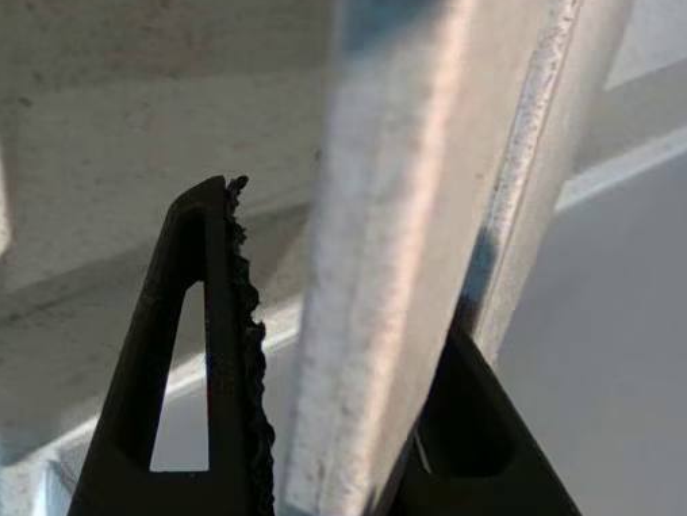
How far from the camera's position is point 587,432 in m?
0.35

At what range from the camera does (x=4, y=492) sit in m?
0.27

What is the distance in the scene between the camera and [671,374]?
383 mm

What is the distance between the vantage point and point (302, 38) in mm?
284

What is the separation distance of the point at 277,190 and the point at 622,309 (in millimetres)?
170

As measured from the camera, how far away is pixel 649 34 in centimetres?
51.3

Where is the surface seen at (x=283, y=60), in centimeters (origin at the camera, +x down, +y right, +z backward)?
(-6.5, -2.1, -28.5)

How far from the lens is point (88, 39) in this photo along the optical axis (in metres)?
0.23

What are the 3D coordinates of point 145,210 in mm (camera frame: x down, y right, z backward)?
(-16, -68, -289)

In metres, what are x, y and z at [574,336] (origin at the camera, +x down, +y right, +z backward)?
(0.033, 0.093, -0.387)

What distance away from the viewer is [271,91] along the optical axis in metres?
0.29

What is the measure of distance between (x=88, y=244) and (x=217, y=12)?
0.09 m

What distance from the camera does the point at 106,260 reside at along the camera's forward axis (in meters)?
0.29

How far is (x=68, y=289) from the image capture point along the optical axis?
0.29 m
